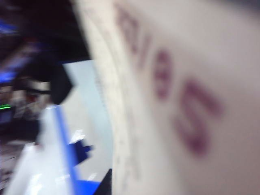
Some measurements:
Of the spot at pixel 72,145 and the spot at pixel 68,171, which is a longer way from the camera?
spot at pixel 72,145
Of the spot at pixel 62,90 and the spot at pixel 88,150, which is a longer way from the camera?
spot at pixel 62,90
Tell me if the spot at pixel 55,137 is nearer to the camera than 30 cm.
No
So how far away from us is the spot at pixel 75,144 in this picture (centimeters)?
43
